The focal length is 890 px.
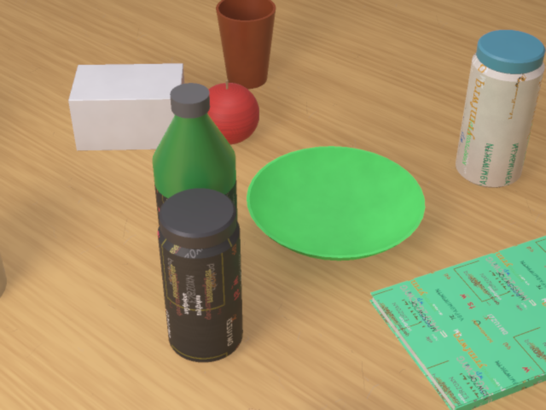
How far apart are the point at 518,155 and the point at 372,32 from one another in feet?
1.164

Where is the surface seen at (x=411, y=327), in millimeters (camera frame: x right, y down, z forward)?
(117, 103, 752)

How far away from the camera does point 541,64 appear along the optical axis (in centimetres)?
83.8

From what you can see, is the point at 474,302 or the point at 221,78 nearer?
the point at 474,302

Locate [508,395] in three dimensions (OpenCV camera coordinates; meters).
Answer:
(0.187, 0.151, 0.709)

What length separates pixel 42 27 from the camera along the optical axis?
3.884 ft

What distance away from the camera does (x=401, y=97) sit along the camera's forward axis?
1051 millimetres

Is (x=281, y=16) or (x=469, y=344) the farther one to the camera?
(x=281, y=16)

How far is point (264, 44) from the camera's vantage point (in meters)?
1.031

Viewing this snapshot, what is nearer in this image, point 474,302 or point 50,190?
point 474,302

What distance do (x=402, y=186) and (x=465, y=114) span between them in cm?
9.7

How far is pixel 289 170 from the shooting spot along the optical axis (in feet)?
2.967

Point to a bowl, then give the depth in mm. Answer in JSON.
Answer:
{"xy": [335, 202], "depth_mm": 891}

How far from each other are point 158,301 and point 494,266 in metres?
0.304

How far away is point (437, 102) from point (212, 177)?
43.3 cm

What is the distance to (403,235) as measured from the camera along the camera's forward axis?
822 mm

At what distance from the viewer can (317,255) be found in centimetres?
78.8

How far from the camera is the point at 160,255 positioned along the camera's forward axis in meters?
0.679
